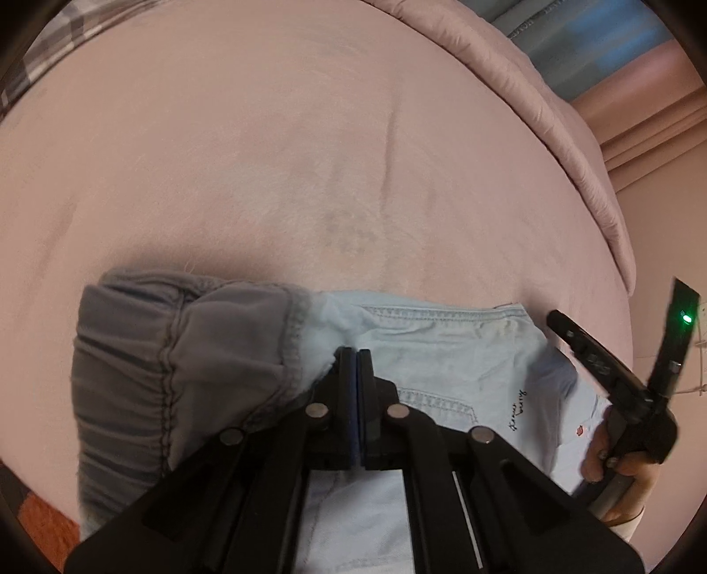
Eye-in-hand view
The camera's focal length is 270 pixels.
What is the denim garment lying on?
The denim garment is lying on a pink padded or bed-like surface.
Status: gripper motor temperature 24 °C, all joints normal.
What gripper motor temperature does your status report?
24 °C
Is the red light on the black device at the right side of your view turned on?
The light on that black device is lit, but it is green, not red.
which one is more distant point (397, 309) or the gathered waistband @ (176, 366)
Point (397, 309) is further away.
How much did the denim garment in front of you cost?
I can't tell from the photo.
